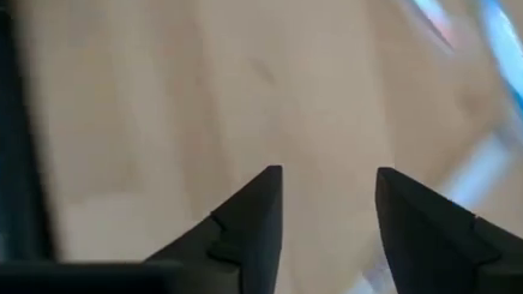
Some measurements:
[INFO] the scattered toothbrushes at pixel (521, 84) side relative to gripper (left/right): Right
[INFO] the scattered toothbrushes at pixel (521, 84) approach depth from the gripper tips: 126 millimetres
